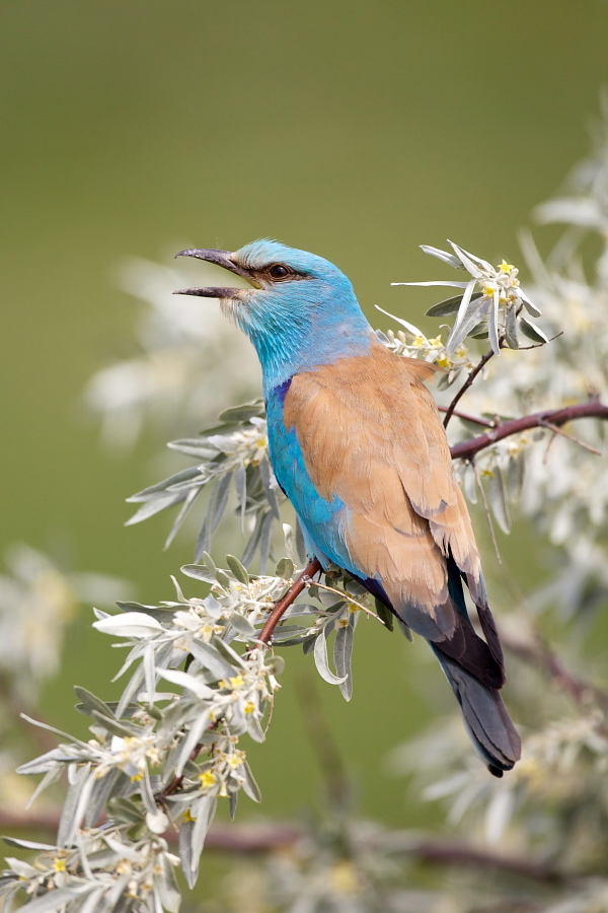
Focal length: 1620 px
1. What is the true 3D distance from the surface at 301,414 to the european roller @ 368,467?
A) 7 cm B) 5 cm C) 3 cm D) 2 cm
B
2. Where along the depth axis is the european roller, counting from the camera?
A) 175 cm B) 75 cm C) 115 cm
B
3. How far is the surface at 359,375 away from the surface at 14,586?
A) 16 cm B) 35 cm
B
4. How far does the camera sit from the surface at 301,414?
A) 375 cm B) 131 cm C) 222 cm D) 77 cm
D
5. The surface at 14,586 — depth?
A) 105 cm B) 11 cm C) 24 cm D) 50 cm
A
